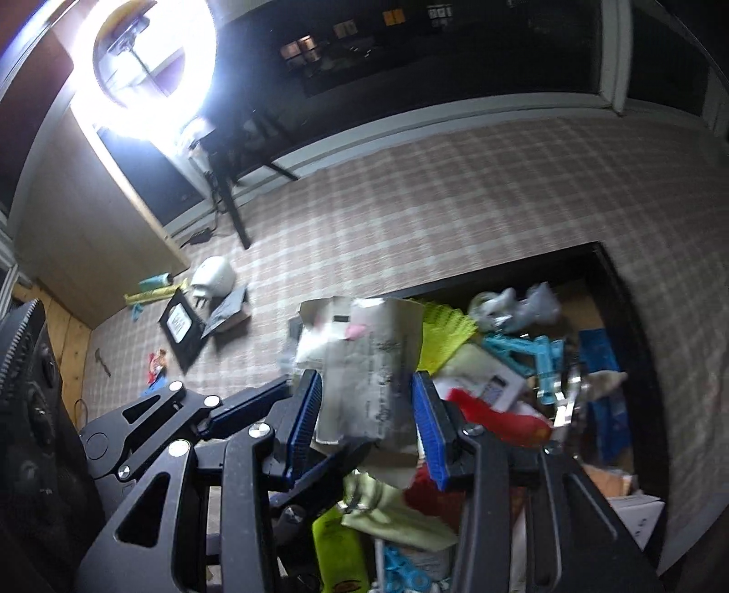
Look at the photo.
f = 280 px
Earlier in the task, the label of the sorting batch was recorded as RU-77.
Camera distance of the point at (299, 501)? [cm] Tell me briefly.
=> 8.7 centimetres from the camera.
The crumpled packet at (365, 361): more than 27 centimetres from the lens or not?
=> No.
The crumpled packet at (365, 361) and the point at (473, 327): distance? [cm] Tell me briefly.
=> Somewhere around 11.3 centimetres.
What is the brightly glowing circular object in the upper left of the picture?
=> It is a ring light.
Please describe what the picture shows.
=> A black gripper with blue finger pads holds a crumpled, pale packet above a black tray of assorted items, on a checked surface beside dark windows.
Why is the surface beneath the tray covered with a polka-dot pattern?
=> The surface does not have polka dots; it has a checked pattern.
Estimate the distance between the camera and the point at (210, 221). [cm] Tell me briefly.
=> Somewhere near 49.1 centimetres.
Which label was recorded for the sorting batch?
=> RU-77
